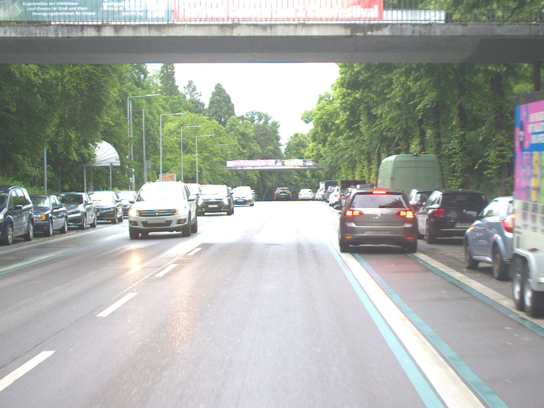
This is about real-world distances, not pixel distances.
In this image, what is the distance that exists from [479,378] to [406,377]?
577 mm

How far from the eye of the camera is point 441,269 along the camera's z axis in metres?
22.0

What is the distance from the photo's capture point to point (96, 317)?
13.8 m

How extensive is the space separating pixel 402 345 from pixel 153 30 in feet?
61.3

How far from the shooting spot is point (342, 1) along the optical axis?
28.9 m

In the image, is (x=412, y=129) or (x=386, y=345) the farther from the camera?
(x=412, y=129)

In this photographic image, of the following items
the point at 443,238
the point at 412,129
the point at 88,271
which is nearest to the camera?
the point at 88,271

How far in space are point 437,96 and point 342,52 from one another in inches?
718

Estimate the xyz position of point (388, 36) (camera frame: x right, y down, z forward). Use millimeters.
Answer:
(2775, -3963, 28833)

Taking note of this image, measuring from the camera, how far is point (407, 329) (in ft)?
42.3

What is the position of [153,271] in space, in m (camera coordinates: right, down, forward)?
(-2.05, 1.16, 20.92)

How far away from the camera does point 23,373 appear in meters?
9.77

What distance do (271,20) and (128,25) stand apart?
135 inches

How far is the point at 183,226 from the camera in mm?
35776

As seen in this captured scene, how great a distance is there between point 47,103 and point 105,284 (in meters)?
29.7

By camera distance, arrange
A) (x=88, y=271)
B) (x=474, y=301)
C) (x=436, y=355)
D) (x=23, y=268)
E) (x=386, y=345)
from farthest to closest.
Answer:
(x=23, y=268), (x=88, y=271), (x=474, y=301), (x=386, y=345), (x=436, y=355)

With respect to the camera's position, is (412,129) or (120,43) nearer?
(120,43)

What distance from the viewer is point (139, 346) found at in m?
11.4

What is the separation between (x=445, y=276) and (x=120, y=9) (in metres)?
12.6

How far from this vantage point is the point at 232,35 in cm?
2890

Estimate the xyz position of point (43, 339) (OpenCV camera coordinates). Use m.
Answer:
(-2.25, 1.33, 11.96)

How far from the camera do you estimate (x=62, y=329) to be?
504 inches

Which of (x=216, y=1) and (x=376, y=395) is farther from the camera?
(x=216, y=1)
